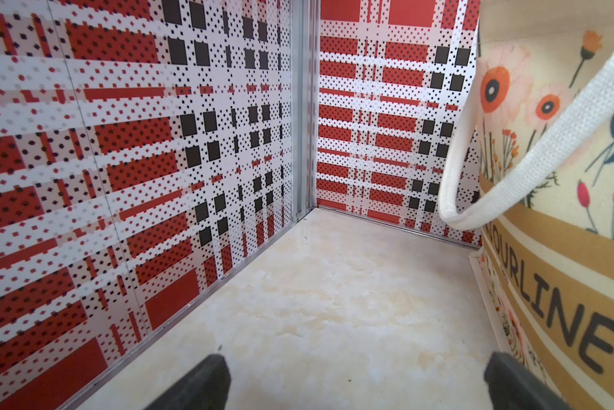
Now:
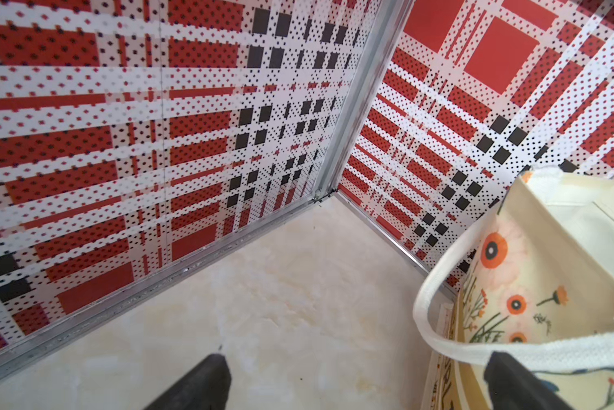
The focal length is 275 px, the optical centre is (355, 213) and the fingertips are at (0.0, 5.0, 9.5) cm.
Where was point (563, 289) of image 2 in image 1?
[590, 33]
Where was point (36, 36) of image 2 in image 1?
out of view
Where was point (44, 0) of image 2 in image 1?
out of view
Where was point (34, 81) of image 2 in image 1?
out of view
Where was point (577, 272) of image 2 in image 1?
out of view
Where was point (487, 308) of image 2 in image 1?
[519, 139]
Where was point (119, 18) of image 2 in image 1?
out of view
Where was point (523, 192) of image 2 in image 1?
[494, 4]
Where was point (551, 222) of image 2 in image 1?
out of view
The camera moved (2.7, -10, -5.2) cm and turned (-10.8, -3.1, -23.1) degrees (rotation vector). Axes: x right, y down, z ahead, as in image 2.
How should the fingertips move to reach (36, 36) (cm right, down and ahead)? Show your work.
Same point in image 1: out of view, so can't triangulate
Depth ≈ 16.7 cm
Right of the camera ≈ -19.4 cm
Down from the camera ≈ -10.0 cm
From the fingertips = (right, down, depth) − fingertips = (-19.4, -10.0, 16.7) − (0.0, 5.0, 9.5) = (-19.4, -15.0, 7.2) cm
Would the fingertips close on that exact spot? no
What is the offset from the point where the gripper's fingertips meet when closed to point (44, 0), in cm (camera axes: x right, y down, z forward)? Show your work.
Same point in image 1: out of view, so can't triangulate
Depth ≈ 16.1 cm
Right of the camera ≈ -18.2 cm
Down from the camera ≈ -11.6 cm
From the fingertips = (right, down, depth) − fingertips = (-18.2, -11.6, 16.1) − (0.0, 5.0, 9.5) = (-18.2, -16.6, 6.6) cm
Would the fingertips close on that exact spot? no
